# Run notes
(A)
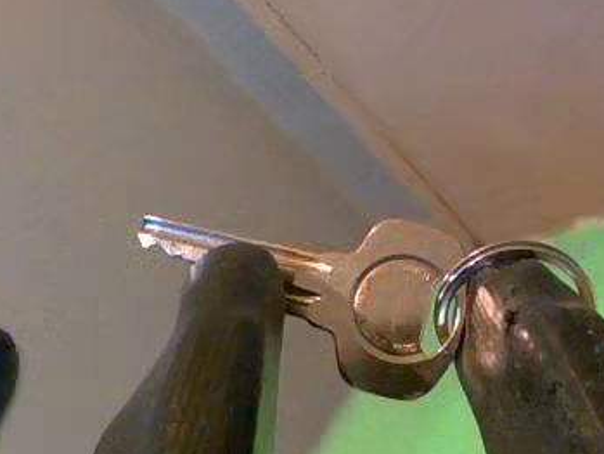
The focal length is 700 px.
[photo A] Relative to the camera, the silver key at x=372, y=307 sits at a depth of 10.1 cm.
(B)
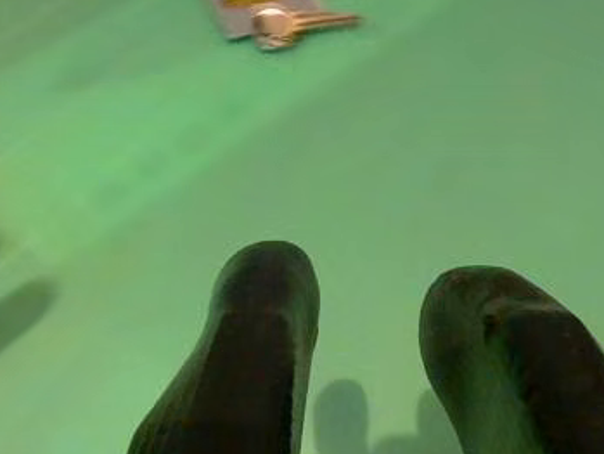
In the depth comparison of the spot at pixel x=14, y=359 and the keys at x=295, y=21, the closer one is the spot at pixel x=14, y=359.
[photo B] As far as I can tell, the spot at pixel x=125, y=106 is 31.5 cm from the camera.
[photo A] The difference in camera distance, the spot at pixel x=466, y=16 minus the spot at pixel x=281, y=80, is -16.3 cm.
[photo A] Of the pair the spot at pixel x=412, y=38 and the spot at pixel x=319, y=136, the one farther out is the spot at pixel x=319, y=136.
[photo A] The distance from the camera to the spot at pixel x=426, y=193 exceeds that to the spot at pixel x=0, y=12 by 14.6 cm.
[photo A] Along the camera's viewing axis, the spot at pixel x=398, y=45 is 89.7 cm out.
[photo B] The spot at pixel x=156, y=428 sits 6.5 cm from the camera.
